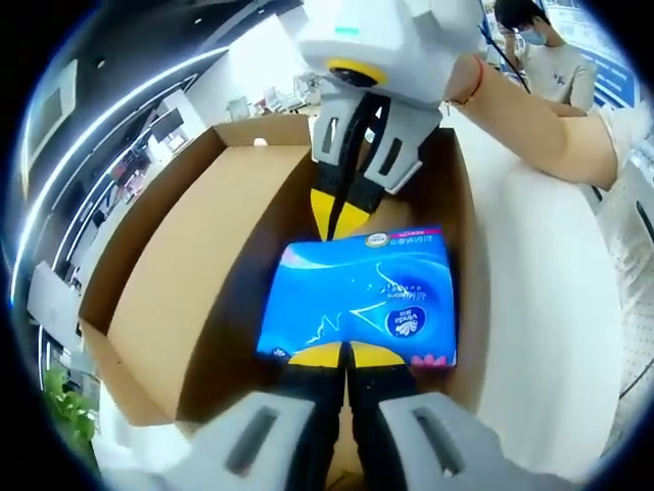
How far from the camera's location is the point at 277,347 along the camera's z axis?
0.132 m

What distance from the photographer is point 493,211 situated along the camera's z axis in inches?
7.80

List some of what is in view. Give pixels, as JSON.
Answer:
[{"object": "red cord bracelet", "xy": [480, 76]}]

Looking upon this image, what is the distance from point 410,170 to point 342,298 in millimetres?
92

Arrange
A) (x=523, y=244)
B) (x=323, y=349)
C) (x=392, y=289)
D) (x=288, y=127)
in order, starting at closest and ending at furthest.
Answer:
(x=323, y=349) → (x=392, y=289) → (x=523, y=244) → (x=288, y=127)

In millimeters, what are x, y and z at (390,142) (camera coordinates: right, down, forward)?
(31, -66, 121)

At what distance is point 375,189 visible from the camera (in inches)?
5.42

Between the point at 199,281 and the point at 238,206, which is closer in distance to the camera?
the point at 199,281

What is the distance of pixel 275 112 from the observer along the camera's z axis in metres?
3.279

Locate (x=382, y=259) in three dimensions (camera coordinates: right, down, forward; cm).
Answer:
(2.6, 0.7, 13.6)

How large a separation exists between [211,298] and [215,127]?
0.233 meters

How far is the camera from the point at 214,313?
0.414ft

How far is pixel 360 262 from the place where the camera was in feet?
0.465

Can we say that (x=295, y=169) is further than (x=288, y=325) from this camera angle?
Yes

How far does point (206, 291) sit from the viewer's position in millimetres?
133

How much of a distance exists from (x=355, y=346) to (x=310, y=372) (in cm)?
3.3

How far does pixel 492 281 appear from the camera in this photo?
158mm

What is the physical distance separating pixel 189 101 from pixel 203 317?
6.059 meters
